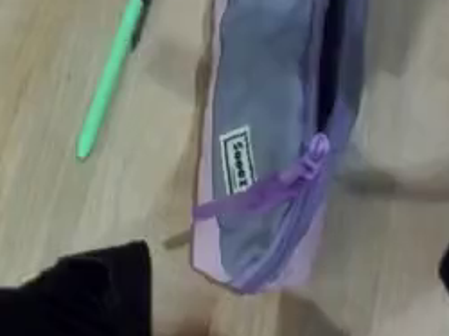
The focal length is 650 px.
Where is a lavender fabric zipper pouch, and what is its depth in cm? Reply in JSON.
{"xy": [275, 97], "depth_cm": 32.4}
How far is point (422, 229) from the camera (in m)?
0.401
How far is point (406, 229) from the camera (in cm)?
40.0
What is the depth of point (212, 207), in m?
0.354
